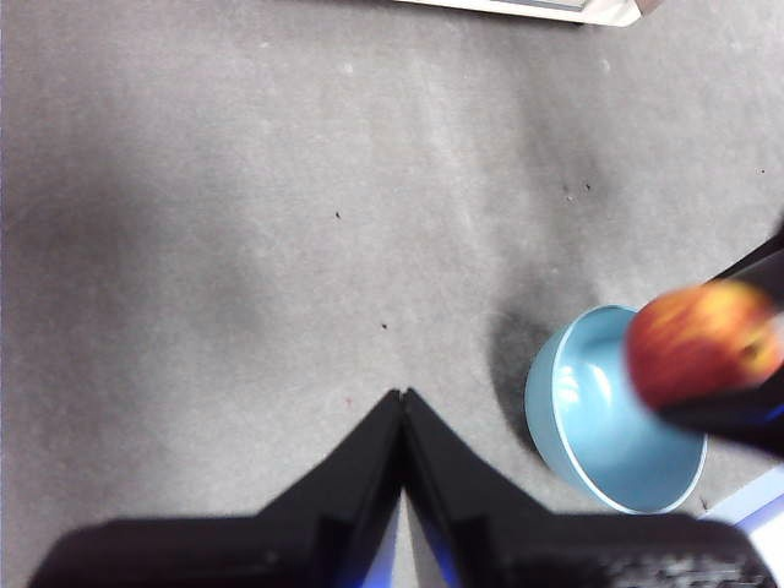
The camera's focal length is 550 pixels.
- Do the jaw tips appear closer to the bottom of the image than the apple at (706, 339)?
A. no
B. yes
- B
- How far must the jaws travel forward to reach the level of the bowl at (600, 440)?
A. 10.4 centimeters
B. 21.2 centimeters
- B
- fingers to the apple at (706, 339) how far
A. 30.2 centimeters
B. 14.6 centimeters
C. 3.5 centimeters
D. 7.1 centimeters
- B
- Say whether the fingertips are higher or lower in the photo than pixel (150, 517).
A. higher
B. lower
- A
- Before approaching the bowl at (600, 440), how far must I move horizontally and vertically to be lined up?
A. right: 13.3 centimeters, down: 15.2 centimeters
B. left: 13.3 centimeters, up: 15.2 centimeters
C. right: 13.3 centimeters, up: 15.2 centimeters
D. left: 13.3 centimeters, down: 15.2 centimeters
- A
